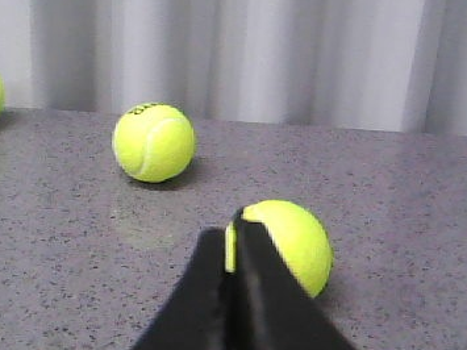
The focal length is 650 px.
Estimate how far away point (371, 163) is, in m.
0.62
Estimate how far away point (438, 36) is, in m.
0.68
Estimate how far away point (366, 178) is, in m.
0.58
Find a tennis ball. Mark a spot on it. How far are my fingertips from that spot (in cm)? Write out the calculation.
Where the fingertips would meet: at (238, 273), depth ≈ 11.7 cm
Tennis ball: at (154, 142), depth ≈ 51.5 cm
Forward = object depth − fingertip depth = 51.5 − 11.7 = 39.8 cm
Right of the fingertips ≈ -5.7 cm
Down from the fingertips ≈ 0.6 cm
Total distance = √(forward² + right² + down²) = √(39.8² + (-5.7)² + 0.6²) = 40.2 cm
